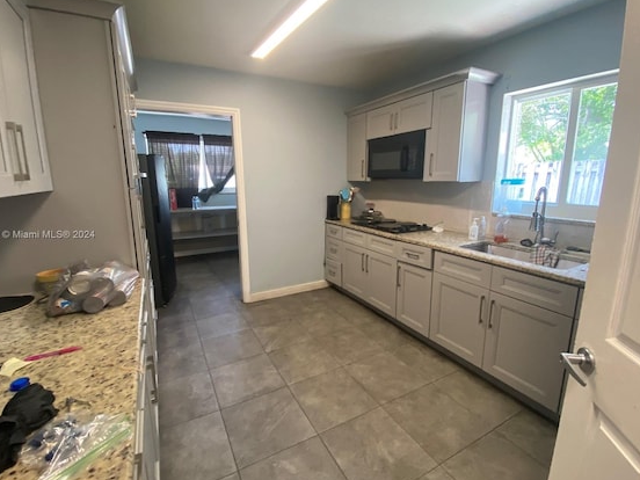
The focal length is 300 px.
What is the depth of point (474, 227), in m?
2.601
